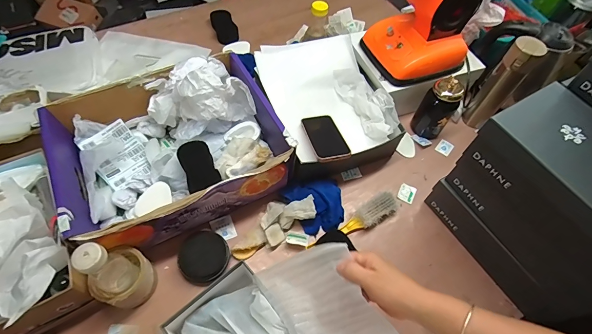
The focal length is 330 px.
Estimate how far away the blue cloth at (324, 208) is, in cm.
69.9
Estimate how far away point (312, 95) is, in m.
0.71
